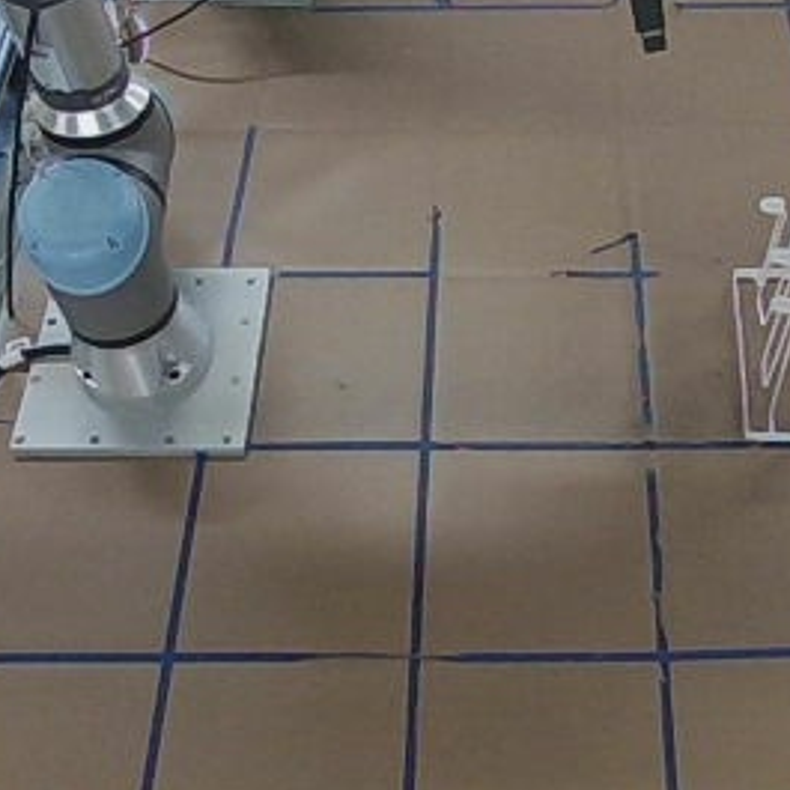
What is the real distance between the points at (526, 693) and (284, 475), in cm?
35.2
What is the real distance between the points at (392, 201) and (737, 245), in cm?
42.5
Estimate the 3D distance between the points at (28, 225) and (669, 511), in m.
0.677
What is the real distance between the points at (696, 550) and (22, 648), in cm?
66.9
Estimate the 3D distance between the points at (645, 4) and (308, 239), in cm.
53.1
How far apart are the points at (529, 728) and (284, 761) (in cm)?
22.7
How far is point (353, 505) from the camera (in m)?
1.146
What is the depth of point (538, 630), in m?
1.076
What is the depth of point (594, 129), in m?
1.415
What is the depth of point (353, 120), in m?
1.432
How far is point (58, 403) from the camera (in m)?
1.191
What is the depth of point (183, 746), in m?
1.023
